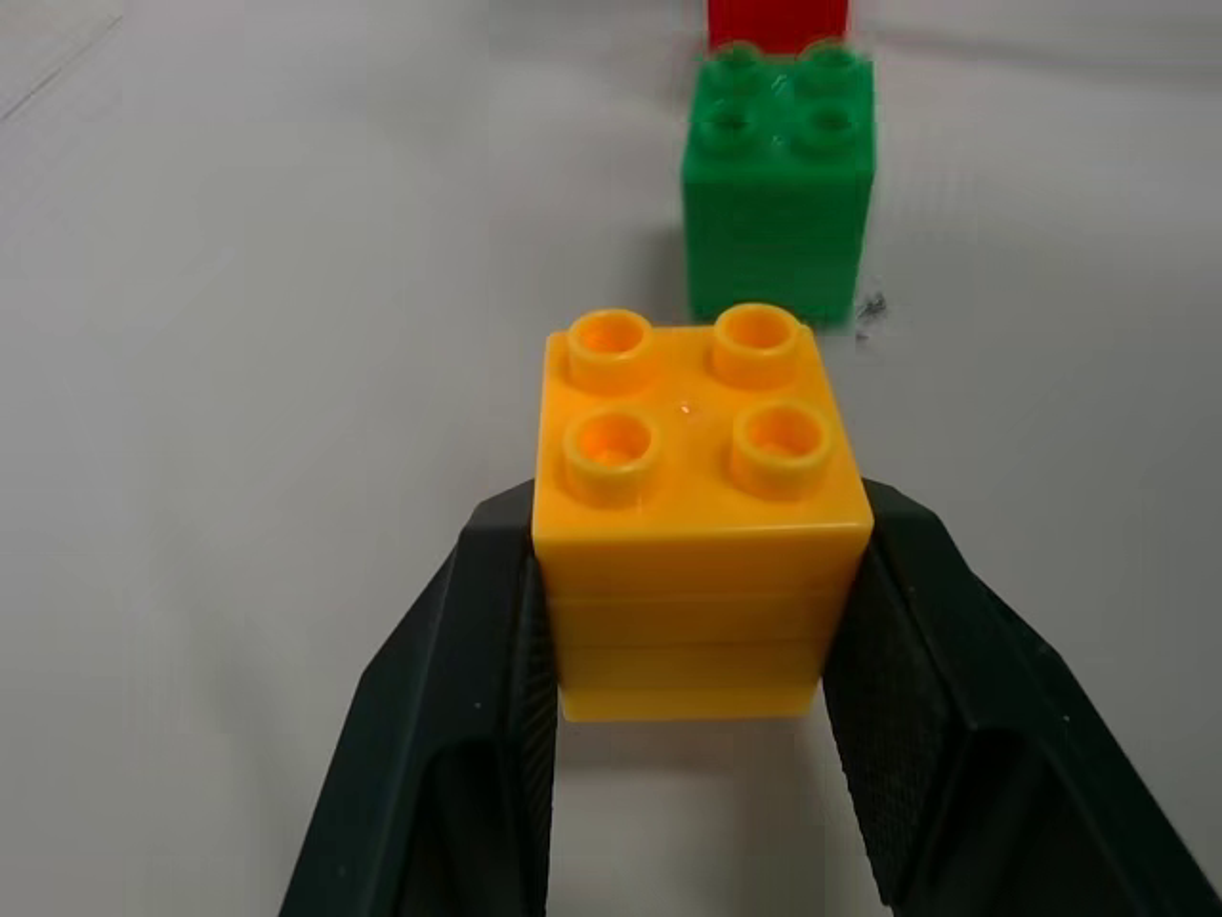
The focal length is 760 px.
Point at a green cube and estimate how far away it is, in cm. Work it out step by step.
Position in the image: (778, 163)
Opposite edges: (684, 184), (871, 184)
Span in the image = 871 - 684 = 187 px
Actual span: about 2.8 cm
Depth = focal length * actual span / span in the image = 760 * 2.8 / 187 = 11.4 cm
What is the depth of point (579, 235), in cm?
16.2
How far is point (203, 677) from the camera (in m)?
0.114
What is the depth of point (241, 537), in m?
0.128
